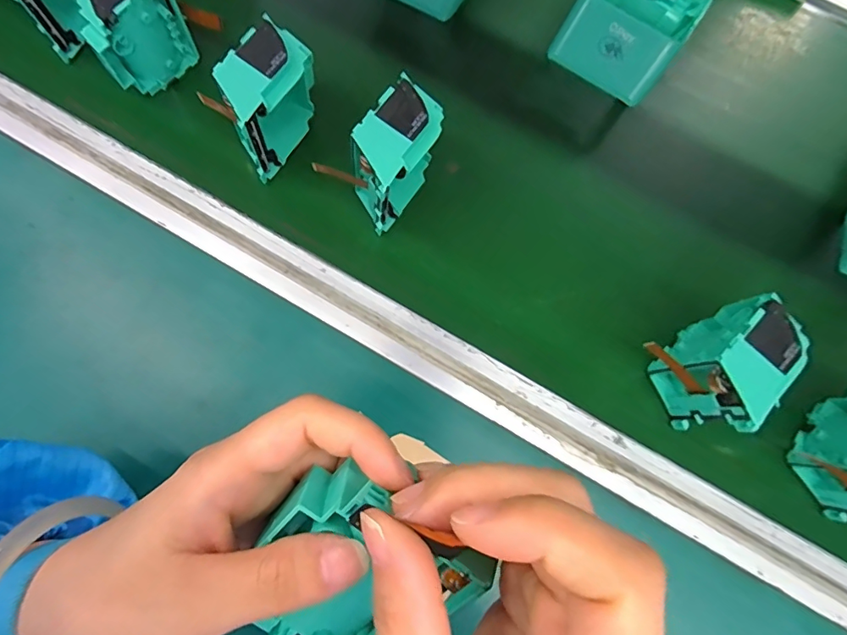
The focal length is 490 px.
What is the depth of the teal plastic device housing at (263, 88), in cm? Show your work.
Edges: (265, 13), (263, 182)
Real size ~ 11.7 cm
Size in the image = sqrt((265 - 263)**2 + (182 - 13)**2) = 169 px
Distance from the camera = focal length * real size / size in the image = 490 * 11.7 / 169 = 33.9 cm
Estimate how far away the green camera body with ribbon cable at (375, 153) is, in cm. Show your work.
Edges: (440, 105), (355, 192)
Real size ~ 8.2 cm
Size in the image = sqrt((440 - 355)**2 + (192 - 105)**2) = 122 px
Distance from the camera = focal length * real size / size in the image = 490 * 8.2 / 122 = 32.9 cm
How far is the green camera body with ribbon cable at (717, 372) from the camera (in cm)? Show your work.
Edges: (663, 405), (806, 336)
Real size ~ 10.2 cm
Size in the image = sqrt((806 - 663)**2 + (405 - 336)**2) = 159 px
Distance from the camera = focal length * real size / size in the image = 490 * 10.2 / 159 = 31.4 cm
